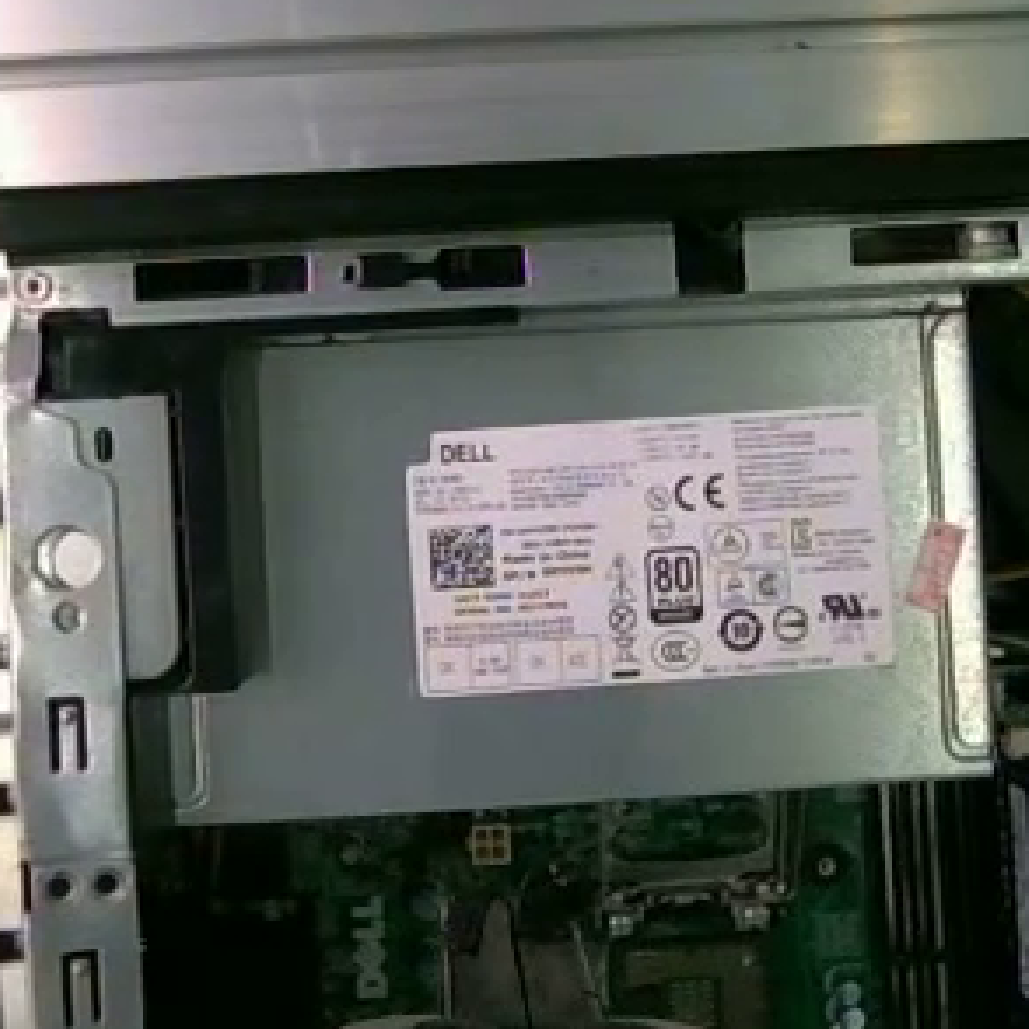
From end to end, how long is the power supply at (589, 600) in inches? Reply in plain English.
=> Around 4.4 inches long.
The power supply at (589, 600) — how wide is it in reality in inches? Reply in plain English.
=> My estimate is 3.1 inches.
